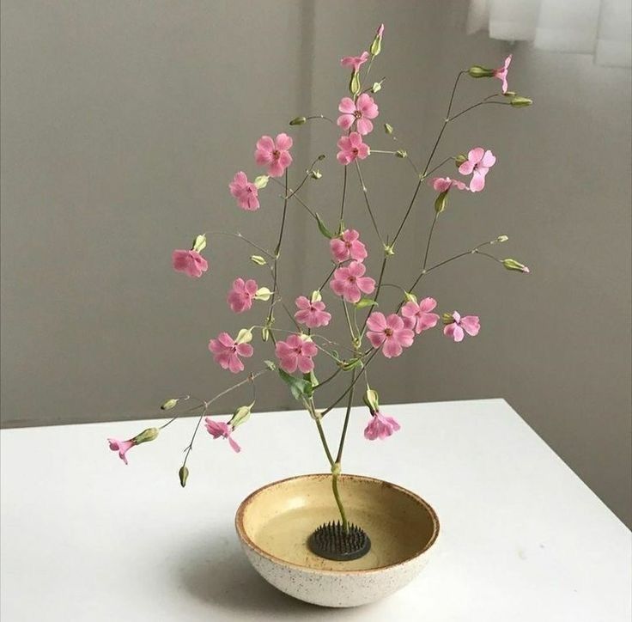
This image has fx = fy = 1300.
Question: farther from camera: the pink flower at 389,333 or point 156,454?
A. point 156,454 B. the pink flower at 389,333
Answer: A

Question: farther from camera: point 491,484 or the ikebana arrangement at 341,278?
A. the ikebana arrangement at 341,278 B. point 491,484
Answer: B

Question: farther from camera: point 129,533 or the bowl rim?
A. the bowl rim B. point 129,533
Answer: B

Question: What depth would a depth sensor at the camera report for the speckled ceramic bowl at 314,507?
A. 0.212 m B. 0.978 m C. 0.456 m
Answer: B

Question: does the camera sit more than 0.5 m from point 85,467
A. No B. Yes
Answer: B

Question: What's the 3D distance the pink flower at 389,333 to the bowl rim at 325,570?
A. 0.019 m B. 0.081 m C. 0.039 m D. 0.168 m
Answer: D

